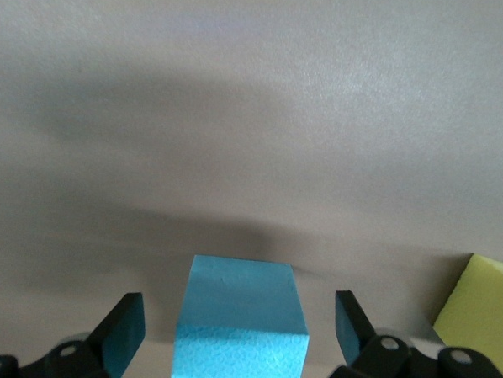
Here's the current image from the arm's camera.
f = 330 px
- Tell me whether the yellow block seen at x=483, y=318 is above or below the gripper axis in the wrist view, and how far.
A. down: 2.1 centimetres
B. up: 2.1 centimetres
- A.
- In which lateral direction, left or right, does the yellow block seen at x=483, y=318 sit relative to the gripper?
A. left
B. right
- B.
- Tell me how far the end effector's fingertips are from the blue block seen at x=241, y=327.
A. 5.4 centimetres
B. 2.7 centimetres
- B.
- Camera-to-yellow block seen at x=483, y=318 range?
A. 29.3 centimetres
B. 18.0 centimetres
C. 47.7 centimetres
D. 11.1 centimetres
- B.
